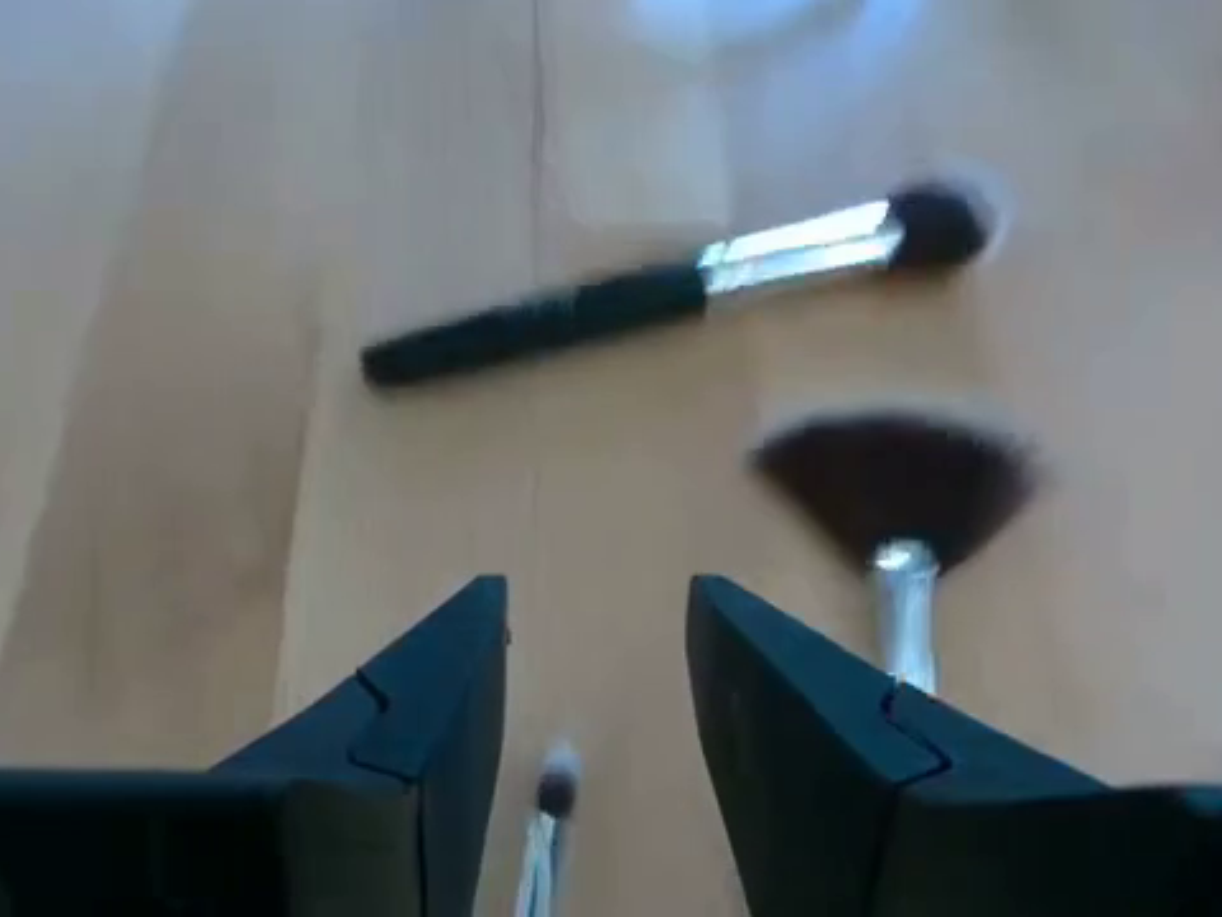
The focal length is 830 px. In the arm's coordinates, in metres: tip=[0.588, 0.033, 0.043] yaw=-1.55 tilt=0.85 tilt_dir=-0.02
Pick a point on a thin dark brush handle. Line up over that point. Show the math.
Thin dark brush handle: at (584, 314)
Where the gripper would land: (575, 689)
Gap right in the picture ≈ 0.003 m
Gap up in the picture ≈ 0.078 m
Picture right, in the arm's axes = (cos(yaw), sin(yaw)) = (cos(-1.55), sin(-1.55)) = (0.021, -1.000)
Picture up, in the arm's axes = (-sin(yaw), cos(yaw)) = (1.000, 0.021)
Move = gap right · picture right + gap up · picture up = 0.003 · (0.021, -1.000) + 0.078 · (1.000, 0.021) = (0.078, -0.001) m
Goal = tip + move = (0.588, 0.033) + (0.078, -0.001) = (0.666, 0.032) m
Length of the move = √(0.078² + (-0.001)²) = 0.078 m
Lined up before the move (within 0.02 m)? 0.078 ≥ 0.02, so no
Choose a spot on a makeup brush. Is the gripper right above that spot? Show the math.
Makeup brush: at (912, 233)
Where the gripper would land: (575, 689)
Gap right in the picture ≈ 0.080 m
Gap up in the picture ≈ 0.103 m
Picture right, in the arm's axes = (cos(yaw), sin(yaw)) = (cos(-1.55), sin(-1.55)) = (0.021, -1.000)
Picture up, in the arm's axes = (-sin(yaw), cos(yaw)) = (1.000, 0.021)
Move = gap right · picture right + gap up · picture up = 0.080 · (0.021, -1.000) + 0.103 · (1.000, 0.021) = (0.105, -0.078) m
Goal = tip + move = (0.588, 0.033) + (0.105, -0.078) = (0.693, -0.045) m
Length of the move = √(0.105² + (-0.078)²) = 0.131 m
Lined up (within 0.02 m)? 0.131 ≥ 0.02, so no
